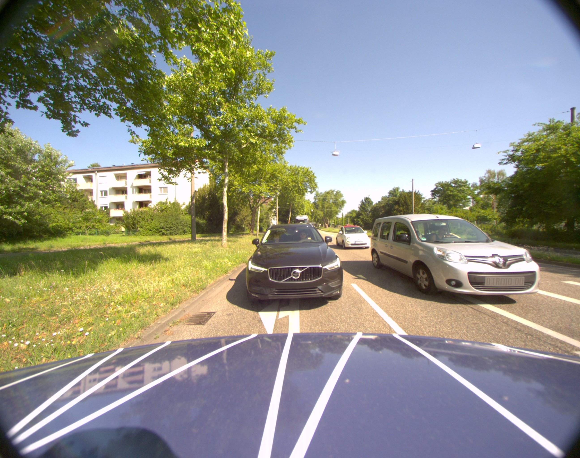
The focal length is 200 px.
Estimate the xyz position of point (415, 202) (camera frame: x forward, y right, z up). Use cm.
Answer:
(4352, 2656, 609)

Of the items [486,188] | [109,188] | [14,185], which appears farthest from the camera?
[109,188]

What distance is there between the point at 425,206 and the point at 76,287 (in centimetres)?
5314

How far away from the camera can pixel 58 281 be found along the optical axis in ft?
19.0

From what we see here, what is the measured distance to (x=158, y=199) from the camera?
3690 cm

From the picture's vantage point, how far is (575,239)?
14696 millimetres

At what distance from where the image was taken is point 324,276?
11.2ft

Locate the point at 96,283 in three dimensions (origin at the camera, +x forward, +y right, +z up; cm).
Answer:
(528, -504, -136)

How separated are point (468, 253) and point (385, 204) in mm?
52613

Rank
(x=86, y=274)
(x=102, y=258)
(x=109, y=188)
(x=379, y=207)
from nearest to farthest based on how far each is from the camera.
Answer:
1. (x=86, y=274)
2. (x=102, y=258)
3. (x=109, y=188)
4. (x=379, y=207)

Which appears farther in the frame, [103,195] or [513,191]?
[103,195]

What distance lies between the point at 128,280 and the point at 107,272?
5.33 feet

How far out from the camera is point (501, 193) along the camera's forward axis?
1730cm

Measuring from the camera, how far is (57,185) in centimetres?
1557

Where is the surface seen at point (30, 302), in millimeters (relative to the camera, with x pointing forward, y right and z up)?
(4159, -5317, -1450)

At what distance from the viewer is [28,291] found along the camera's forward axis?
15.4 feet

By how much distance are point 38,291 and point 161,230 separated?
24.5 metres

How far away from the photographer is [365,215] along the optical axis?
257 feet

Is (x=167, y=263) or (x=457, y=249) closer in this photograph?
(x=457, y=249)

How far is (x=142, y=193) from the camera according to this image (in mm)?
38943

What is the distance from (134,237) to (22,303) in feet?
78.5

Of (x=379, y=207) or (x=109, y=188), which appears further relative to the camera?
(x=379, y=207)

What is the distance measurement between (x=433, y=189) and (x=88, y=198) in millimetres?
74430
